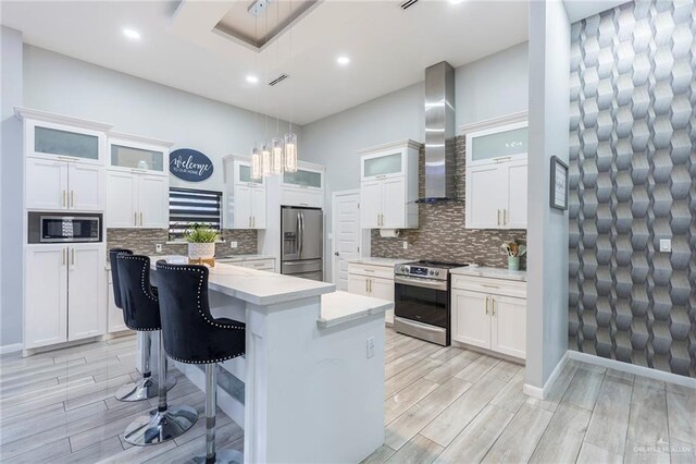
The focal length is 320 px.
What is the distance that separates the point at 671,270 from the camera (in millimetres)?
2945

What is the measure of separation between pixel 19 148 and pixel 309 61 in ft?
11.7

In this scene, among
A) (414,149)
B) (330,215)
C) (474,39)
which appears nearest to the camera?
(474,39)

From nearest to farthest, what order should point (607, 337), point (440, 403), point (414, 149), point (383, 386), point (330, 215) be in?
1. point (383, 386)
2. point (440, 403)
3. point (607, 337)
4. point (414, 149)
5. point (330, 215)

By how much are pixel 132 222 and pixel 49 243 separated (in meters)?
0.89

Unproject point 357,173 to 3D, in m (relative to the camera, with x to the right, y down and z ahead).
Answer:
(0.17, -1.08, 5.97)

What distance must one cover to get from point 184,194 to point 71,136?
162 centimetres

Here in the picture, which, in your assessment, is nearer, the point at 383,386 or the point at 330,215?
the point at 383,386

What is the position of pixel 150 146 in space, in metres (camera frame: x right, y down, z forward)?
(-2.78, -1.20, 4.54)

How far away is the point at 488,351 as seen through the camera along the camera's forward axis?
11.7ft

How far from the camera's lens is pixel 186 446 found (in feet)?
6.95

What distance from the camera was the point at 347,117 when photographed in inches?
241

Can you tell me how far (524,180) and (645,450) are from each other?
248 cm

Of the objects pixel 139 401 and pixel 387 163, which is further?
pixel 387 163

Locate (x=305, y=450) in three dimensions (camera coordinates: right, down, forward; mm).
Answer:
(-224, 1135, 1678)

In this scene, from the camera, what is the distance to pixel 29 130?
352 cm

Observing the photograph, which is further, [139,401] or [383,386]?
[139,401]

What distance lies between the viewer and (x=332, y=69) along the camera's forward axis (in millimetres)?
4605

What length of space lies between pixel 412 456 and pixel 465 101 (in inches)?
166

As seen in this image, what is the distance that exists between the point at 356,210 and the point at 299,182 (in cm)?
122

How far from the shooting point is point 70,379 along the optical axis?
3.02 meters

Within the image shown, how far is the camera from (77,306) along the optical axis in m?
3.81

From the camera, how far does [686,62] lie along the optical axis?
9.46ft
